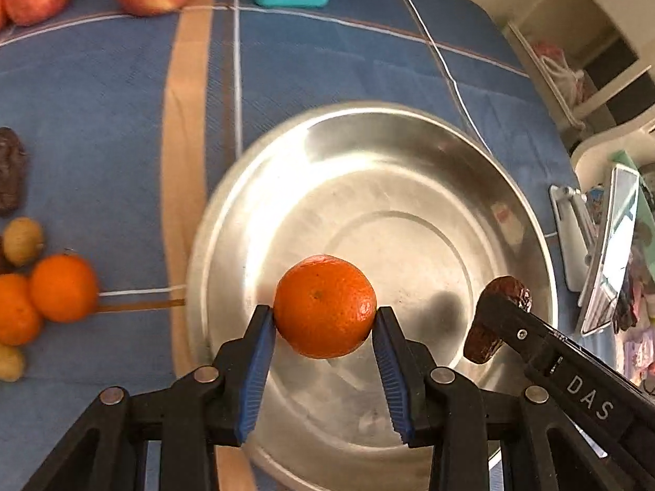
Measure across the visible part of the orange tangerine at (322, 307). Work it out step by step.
True size ≈ 3.8 cm
Opposite edges: (310, 357), (336, 257)
Size in pixels = √((336 − 310)² + (357 − 257)²) = 103 px
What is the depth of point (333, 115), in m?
0.169
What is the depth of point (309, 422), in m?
0.145
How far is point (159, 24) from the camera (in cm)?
19.0
